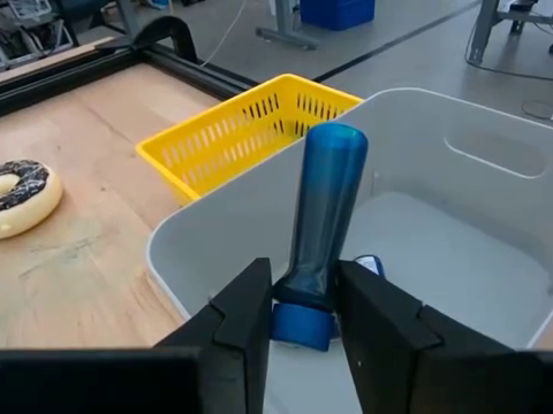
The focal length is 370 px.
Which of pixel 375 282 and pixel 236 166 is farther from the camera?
pixel 236 166

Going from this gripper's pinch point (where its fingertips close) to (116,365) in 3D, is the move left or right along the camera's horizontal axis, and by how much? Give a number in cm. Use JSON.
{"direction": "left", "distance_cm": 2.2}

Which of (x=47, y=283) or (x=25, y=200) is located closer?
(x=47, y=283)

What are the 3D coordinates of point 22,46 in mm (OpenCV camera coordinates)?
(-1215, -767, 1720)

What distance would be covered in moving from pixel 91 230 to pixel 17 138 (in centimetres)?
22.0

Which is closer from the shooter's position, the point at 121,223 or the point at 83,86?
the point at 121,223

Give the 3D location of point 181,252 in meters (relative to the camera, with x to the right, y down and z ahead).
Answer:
(-0.045, 0.021, 0.173)

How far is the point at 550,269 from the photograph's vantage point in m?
0.209

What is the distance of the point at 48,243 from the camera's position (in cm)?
28.1

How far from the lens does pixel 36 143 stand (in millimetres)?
400

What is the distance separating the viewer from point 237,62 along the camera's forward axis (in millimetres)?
2626

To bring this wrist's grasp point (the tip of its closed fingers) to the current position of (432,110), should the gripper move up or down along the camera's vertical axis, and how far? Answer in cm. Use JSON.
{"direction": "up", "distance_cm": 7.7}

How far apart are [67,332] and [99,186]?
14.7 cm

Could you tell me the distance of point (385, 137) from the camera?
0.247 m

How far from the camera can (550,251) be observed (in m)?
0.209

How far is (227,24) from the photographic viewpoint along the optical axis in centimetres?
327.5

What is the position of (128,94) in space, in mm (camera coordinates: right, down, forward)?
(-190, -144, 468)

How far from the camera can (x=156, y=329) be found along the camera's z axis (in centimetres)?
21.8

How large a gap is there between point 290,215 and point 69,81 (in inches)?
17.24

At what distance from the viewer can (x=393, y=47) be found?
255.5 cm

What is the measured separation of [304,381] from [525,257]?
151 millimetres

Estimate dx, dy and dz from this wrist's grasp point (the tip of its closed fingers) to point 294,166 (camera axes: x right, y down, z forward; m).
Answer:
(0.002, -0.042, 0.098)

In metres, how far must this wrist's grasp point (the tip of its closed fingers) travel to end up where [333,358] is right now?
0.105

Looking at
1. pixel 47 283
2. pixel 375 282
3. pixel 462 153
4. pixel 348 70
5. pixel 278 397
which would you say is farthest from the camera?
pixel 348 70

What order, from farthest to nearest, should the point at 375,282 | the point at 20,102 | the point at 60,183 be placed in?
the point at 20,102 > the point at 60,183 > the point at 375,282

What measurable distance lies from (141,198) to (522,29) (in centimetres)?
307.4

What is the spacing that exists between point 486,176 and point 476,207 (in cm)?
2.4
